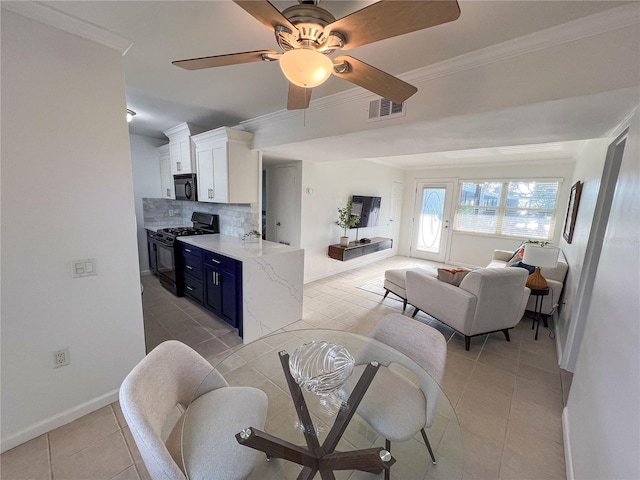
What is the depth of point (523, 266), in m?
3.462
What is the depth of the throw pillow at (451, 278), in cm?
289.8
